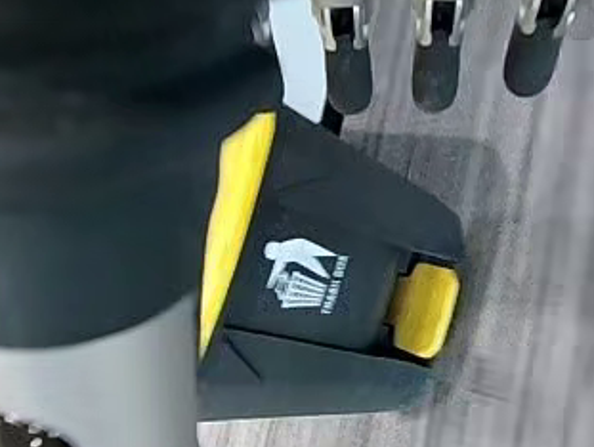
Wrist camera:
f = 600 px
farther target (the spot at pixel (x=520, y=444), the spot at pixel (x=140, y=157)): the spot at pixel (x=520, y=444)
depth at the spot at pixel (x=551, y=438): 23.5 in
viewer distance to the spot at pixel (x=321, y=234): 22.4 in
lens-to-spot at pixel (x=379, y=172) distance: 24.7 in
depth to the spot at pixel (x=396, y=159): 32.6 in
the spot at pixel (x=102, y=266) camera depth: 2.3 in
direct distance the spot at pixel (x=551, y=438)–the spot at pixel (x=140, y=157): 25.4 in
